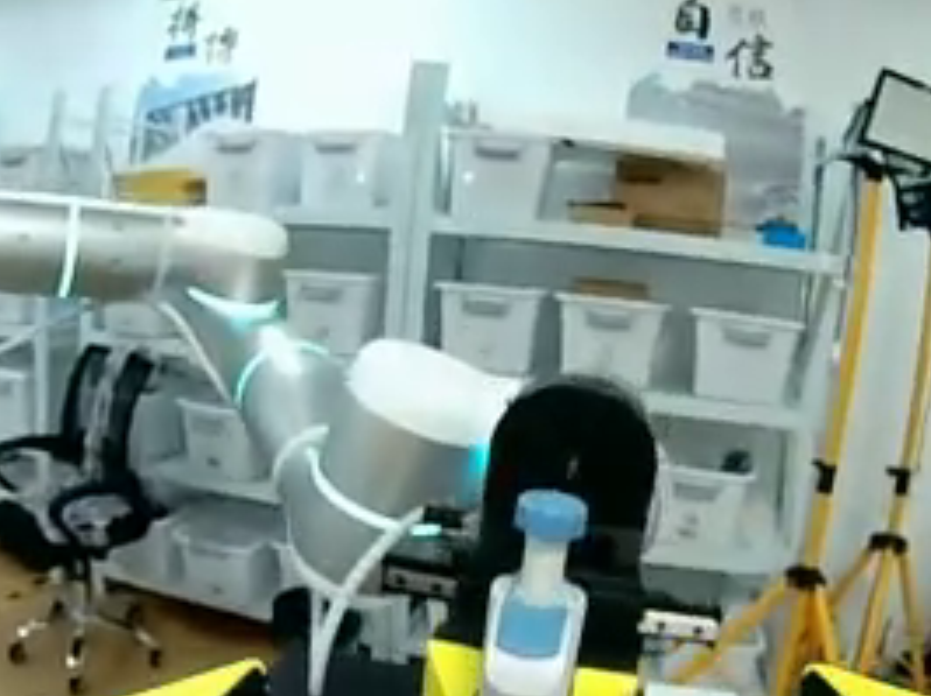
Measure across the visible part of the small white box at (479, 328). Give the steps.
Real span ≈ 24.5 cm
Opposite edges: (442, 325), (533, 333)
Apparent span = √((533 − 442)² + (333 − 325)²) = 91 px
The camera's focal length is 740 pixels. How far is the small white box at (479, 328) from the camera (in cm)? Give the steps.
Depth = focal length × real span ÷ apparent span = 740 × 24.5 ÷ 91 = 199.2 cm
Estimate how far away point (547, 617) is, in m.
0.171
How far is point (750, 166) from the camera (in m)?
2.266
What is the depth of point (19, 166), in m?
2.059
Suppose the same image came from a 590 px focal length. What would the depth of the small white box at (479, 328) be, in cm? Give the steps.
Depth = focal length × real span ÷ apparent span = 590 × 24.5 ÷ 91 = 158.8 cm
